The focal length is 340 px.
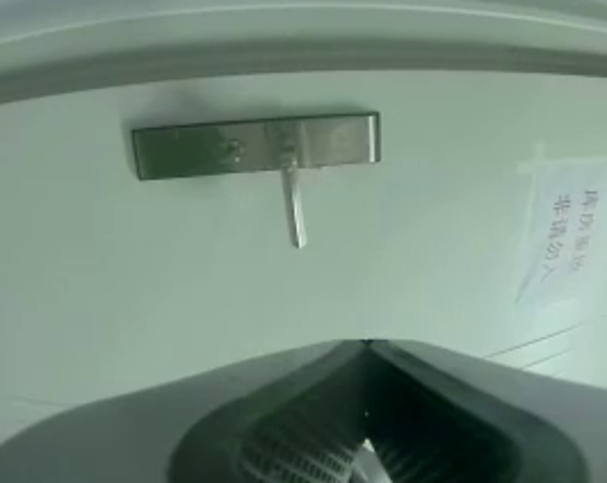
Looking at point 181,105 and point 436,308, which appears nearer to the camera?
point 181,105

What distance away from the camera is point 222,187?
0.505m

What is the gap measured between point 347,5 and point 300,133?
0.678 feet

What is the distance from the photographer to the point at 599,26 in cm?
44.0

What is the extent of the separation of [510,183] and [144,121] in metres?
0.604

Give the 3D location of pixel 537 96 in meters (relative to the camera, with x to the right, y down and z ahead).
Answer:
(0.406, -0.242, 0.476)

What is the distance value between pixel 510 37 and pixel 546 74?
0.320 feet

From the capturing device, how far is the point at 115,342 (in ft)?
1.959

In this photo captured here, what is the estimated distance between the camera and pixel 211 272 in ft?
1.823

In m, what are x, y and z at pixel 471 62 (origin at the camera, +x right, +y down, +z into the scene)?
(0.266, -0.283, 0.457)

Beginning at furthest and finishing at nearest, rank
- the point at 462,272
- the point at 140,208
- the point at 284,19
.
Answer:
the point at 462,272, the point at 140,208, the point at 284,19

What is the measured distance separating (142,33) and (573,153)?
2.556ft

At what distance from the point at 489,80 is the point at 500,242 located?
0.299 m

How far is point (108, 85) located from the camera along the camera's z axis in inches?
17.16

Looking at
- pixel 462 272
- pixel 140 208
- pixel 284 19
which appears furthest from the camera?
pixel 462 272

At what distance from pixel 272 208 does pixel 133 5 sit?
367 millimetres

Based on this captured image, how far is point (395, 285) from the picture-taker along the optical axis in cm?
59.1

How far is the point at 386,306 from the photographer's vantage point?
604 millimetres

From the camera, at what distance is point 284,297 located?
1.906ft

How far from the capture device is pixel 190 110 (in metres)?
0.457

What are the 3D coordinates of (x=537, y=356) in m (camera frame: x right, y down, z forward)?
(0.542, 0.300, 0.711)

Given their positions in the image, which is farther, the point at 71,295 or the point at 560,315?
the point at 560,315

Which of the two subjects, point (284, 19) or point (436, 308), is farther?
point (436, 308)
